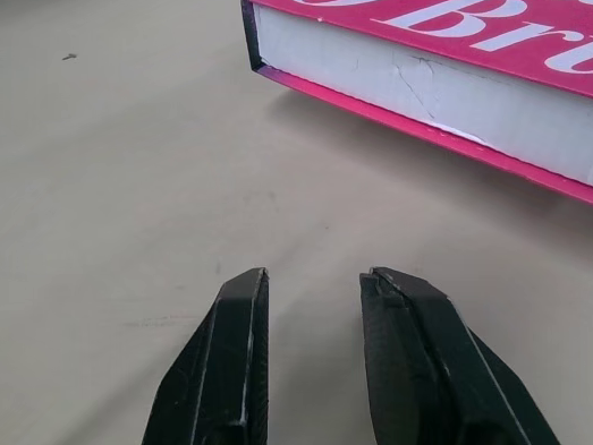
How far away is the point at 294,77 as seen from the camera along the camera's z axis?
0.580ft

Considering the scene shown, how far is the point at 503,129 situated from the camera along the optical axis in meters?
0.14

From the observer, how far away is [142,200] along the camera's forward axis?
0.579 feet

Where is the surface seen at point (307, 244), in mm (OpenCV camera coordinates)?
(4, 8, 158)

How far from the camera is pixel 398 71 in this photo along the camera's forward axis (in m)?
0.15

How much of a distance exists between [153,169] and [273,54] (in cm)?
6.9

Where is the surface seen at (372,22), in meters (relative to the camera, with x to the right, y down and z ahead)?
(0.024, -0.065, 0.148)

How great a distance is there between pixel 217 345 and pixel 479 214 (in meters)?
0.12

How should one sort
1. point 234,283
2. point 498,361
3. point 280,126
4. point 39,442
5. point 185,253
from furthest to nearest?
point 280,126, point 185,253, point 39,442, point 234,283, point 498,361

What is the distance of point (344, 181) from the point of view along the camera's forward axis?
0.18 m

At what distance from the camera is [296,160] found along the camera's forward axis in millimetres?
189

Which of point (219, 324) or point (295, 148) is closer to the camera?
point (219, 324)

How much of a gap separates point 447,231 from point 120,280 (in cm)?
11.4

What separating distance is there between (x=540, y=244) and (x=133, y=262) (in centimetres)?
13.9

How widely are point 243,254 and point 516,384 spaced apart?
0.346 ft

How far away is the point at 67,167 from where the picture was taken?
0.19m

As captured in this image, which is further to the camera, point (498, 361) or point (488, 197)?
point (488, 197)

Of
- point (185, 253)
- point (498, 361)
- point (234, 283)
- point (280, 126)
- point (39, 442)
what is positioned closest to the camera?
point (498, 361)

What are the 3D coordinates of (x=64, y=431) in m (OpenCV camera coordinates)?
(-0.064, 0.058, 0.117)

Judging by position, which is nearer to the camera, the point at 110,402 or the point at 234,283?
the point at 234,283

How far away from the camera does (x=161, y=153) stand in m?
0.20

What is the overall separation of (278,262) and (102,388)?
0.07 meters

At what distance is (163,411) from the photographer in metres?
0.06
